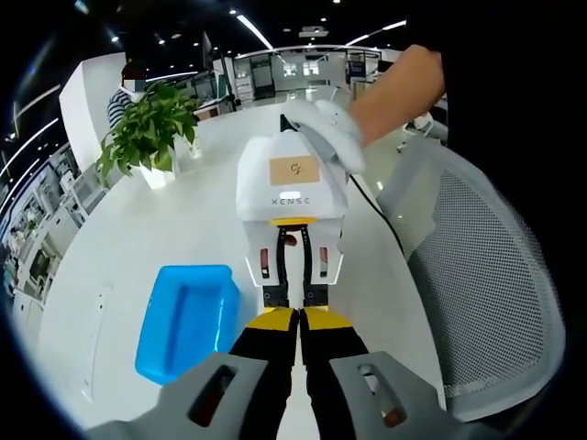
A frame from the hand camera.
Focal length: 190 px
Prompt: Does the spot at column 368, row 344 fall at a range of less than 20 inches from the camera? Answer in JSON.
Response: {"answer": true}

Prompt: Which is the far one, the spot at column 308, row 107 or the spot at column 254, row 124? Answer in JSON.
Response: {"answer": "spot at column 254, row 124"}

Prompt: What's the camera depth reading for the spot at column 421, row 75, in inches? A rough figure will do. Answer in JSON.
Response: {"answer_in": 6}

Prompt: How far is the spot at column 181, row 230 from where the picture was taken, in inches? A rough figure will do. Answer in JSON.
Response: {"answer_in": 14}

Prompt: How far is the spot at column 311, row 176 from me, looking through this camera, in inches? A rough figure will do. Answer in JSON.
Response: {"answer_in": 4}

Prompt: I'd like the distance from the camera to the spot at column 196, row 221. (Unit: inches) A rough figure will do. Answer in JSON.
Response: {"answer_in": 15}

